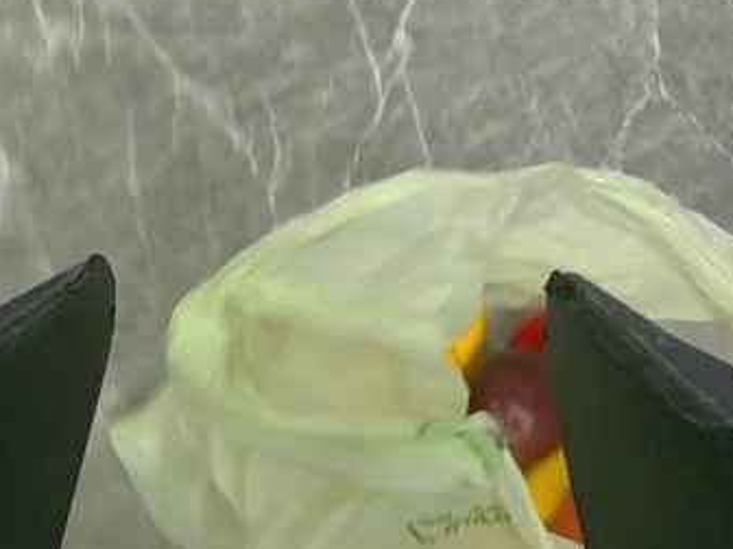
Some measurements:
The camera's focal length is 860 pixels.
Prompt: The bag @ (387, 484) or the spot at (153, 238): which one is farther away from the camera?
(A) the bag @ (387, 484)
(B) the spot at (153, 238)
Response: (B) the spot at (153, 238)

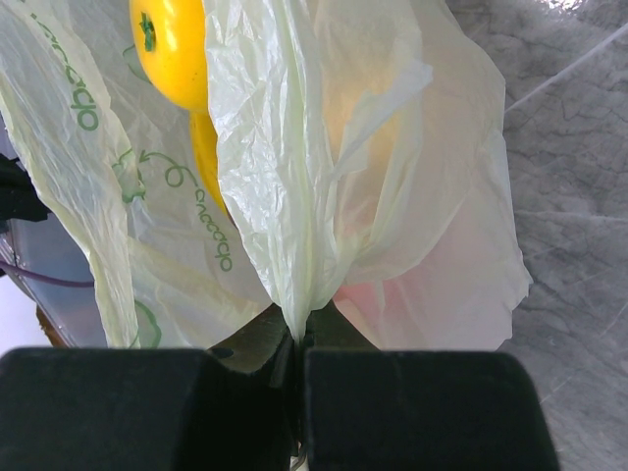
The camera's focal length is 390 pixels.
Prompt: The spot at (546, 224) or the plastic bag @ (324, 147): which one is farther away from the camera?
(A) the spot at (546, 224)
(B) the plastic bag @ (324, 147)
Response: (A) the spot at (546, 224)

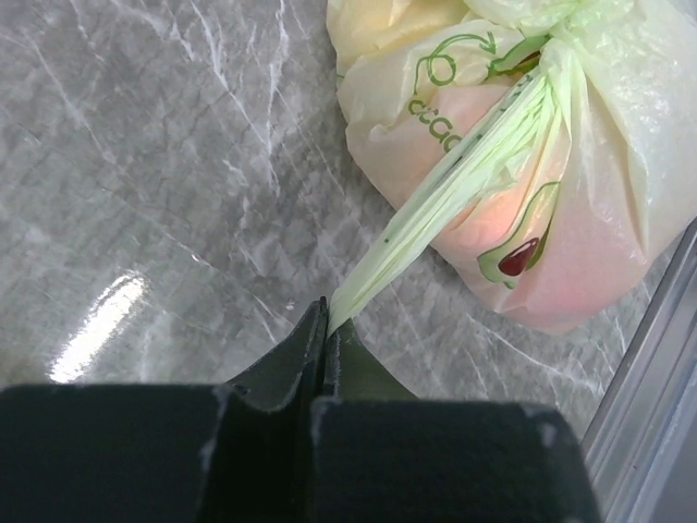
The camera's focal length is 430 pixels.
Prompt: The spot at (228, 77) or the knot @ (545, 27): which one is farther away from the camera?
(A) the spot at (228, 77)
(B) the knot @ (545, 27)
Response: (A) the spot at (228, 77)

